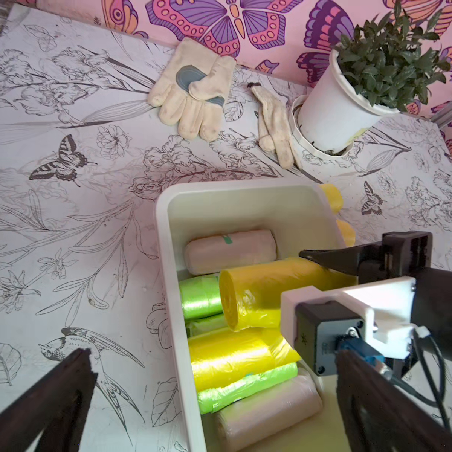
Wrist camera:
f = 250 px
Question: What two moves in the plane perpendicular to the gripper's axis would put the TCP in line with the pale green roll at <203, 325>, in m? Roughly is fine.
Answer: 0.02 meters left, 0.16 meters down

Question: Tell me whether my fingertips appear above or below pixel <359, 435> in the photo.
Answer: above

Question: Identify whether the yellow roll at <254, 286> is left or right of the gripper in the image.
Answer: right

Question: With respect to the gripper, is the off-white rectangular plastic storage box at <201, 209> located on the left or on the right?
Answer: left

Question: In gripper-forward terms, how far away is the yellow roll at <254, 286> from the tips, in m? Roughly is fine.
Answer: 0.12 meters

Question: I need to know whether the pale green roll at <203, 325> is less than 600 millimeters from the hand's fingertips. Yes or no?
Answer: yes

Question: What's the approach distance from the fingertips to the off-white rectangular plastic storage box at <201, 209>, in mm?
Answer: 214 millimeters

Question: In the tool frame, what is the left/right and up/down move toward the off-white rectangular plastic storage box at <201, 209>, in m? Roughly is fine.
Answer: 0.02 meters left, 0.04 meters down

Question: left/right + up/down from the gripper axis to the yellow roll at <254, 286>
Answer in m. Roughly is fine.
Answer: 0.03 meters right, 0.06 meters down

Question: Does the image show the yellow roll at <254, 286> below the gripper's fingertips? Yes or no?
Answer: no

